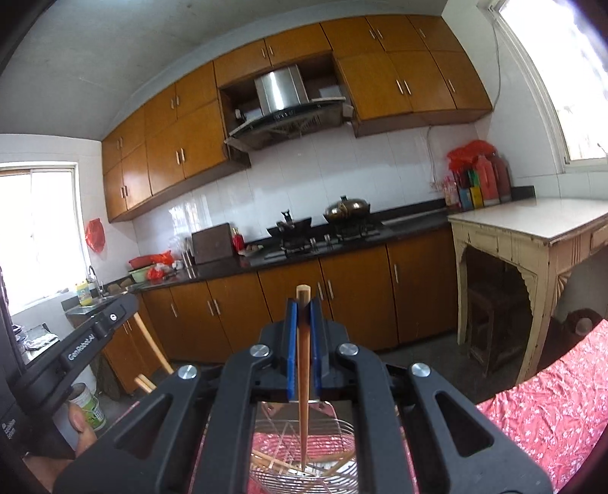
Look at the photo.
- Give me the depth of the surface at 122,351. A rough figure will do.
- 121 centimeters
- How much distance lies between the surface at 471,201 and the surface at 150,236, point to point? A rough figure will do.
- 294 centimeters
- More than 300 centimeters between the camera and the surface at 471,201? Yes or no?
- No
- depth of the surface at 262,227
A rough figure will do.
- 185 centimeters
